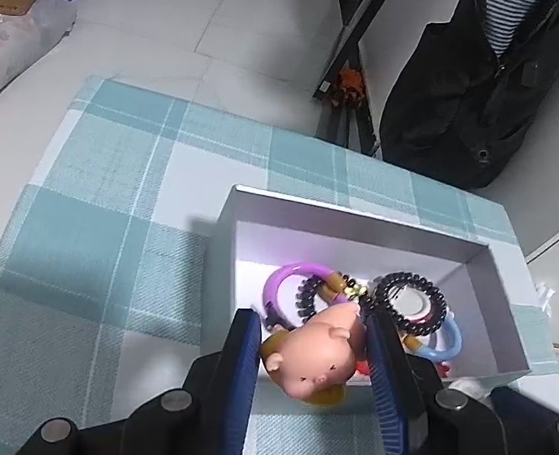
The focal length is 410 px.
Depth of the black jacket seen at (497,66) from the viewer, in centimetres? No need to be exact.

Estimated at 46 centimetres.

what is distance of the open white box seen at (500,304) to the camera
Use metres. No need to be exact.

0.23 metres, roughly.

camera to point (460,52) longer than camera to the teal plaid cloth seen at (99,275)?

yes

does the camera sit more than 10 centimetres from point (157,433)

no

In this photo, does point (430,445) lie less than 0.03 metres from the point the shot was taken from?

no

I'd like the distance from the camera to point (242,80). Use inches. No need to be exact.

About 44 inches.

